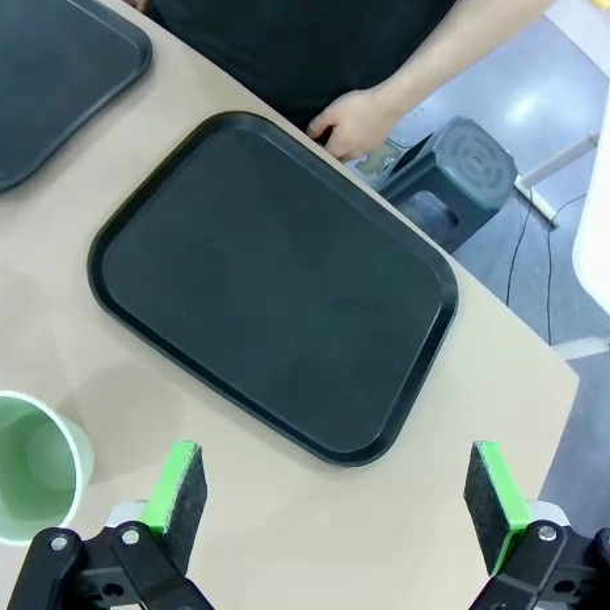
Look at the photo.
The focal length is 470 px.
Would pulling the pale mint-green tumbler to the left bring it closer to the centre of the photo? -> No.
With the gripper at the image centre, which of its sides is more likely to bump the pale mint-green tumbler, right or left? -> Left.
